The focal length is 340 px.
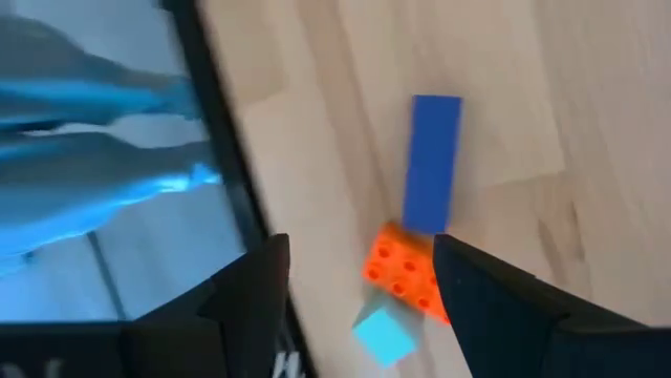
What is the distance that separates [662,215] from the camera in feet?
0.51

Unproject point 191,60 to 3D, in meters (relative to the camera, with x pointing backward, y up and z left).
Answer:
(-0.220, 0.082, 0.094)

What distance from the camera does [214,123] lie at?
22.4 cm

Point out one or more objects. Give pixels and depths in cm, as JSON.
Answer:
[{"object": "mint block", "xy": [380, 335], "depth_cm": 18.9}, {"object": "purple block", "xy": [432, 162], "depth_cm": 17.6}, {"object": "orange-red block", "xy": [409, 267], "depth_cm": 18.2}]

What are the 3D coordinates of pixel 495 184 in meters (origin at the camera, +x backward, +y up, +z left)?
(-0.178, 0.001, -0.085)

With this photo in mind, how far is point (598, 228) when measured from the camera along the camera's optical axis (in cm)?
16.4

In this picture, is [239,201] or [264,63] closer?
[264,63]

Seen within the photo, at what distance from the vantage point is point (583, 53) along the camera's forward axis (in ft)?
0.50

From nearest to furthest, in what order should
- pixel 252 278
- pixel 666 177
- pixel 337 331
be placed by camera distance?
1. pixel 252 278
2. pixel 666 177
3. pixel 337 331

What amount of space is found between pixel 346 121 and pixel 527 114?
95 millimetres

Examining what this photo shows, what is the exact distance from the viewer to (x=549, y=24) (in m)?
0.15

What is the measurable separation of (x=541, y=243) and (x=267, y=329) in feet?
0.52

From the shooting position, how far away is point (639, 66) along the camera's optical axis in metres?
0.15

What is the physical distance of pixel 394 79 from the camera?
18.4 cm

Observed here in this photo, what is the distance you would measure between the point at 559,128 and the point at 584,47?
37 mm

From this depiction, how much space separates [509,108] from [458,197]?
0.171ft

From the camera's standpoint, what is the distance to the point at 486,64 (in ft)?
0.55

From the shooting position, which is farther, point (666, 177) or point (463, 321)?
point (666, 177)
